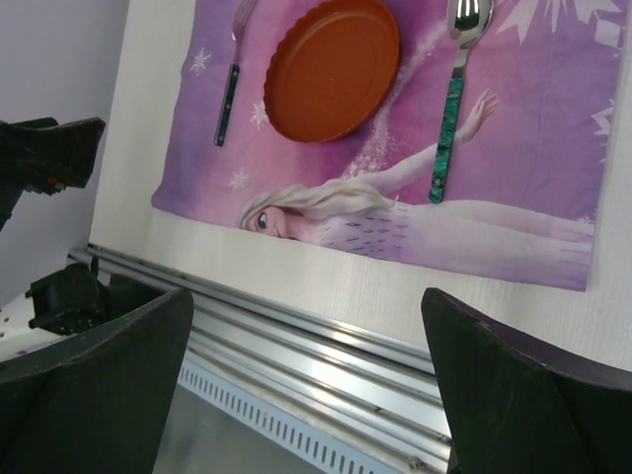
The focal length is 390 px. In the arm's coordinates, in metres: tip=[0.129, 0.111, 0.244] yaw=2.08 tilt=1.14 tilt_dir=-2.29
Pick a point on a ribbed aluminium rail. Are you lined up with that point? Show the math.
Ribbed aluminium rail: pixel (296, 346)
Spot straight below the gripper: (465, 297)
Offset right in the picture ~ -0.193 m
Offset up in the picture ~ -0.056 m
Picture right, in the arm's axes = (cos(yaw), sin(yaw)) = (cos(2.08), sin(2.08)) = (-0.487, 0.873)
Picture up, in the arm's axes = (-sin(yaw), cos(yaw)) = (-0.873, -0.487)
Move = offset right * picture right + offset up * picture up = -0.193 * (-0.487, 0.873) + (-0.056) * (-0.873, -0.487) = (0.143, -0.141) m
Goal = tip + move = (0.129, 0.111) + (0.143, -0.141) = (0.272, -0.030) m
Distance to move = sqrt(0.143**2 + (-0.141)**2) = 0.201 m
Lined up (within 0.02 m)? 0.201 >= 0.02, so no
